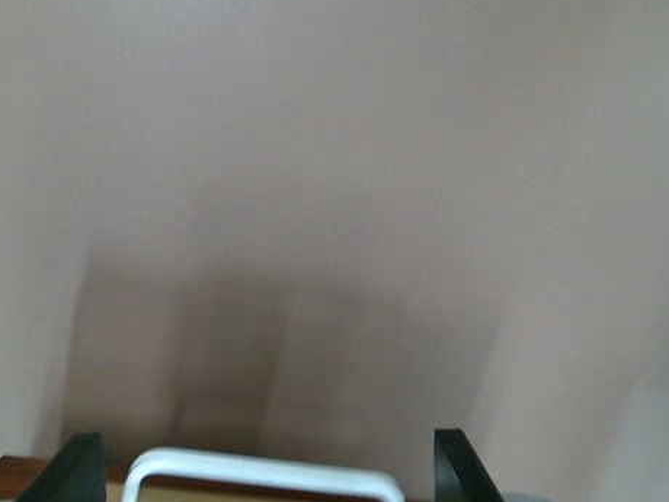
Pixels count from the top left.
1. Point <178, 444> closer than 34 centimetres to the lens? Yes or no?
no
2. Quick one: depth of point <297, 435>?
Its depth is about 49.0 centimetres.
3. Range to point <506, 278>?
48.2 centimetres, roughly.
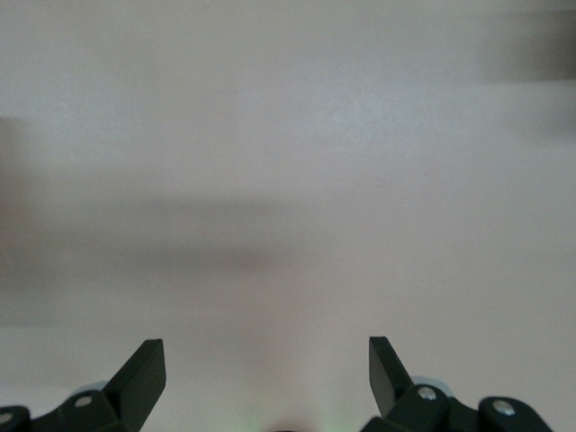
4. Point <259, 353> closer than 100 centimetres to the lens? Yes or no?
yes
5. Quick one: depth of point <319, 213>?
Its depth is about 59.8 centimetres.
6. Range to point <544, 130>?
55.4 centimetres, roughly.
